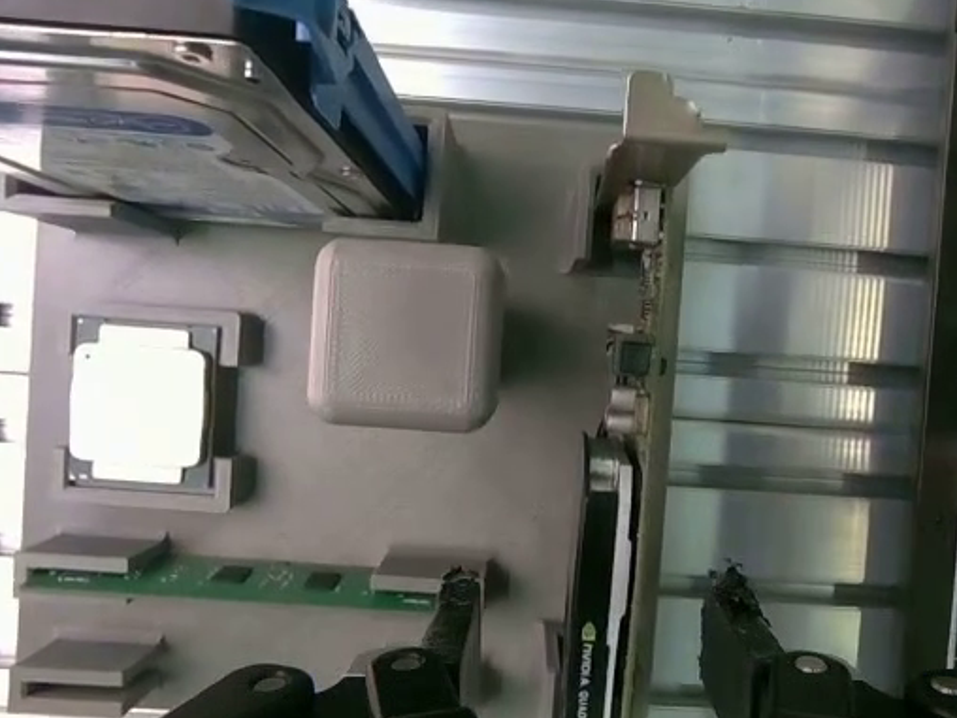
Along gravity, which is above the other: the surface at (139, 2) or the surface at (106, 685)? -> the surface at (139, 2)
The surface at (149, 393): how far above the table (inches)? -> 0.9 in
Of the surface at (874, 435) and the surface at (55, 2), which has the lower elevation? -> the surface at (874, 435)
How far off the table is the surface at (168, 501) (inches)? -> 0.8 in
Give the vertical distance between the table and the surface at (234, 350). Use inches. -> 0.7 in
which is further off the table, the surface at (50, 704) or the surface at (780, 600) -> the surface at (50, 704)
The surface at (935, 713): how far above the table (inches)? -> 6.6 in
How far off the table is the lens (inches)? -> 10.2 in
